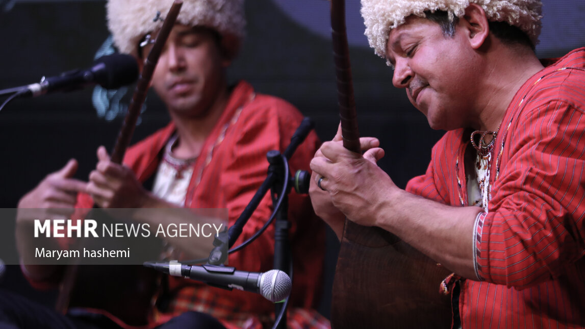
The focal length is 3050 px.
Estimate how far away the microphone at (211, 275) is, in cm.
486.9
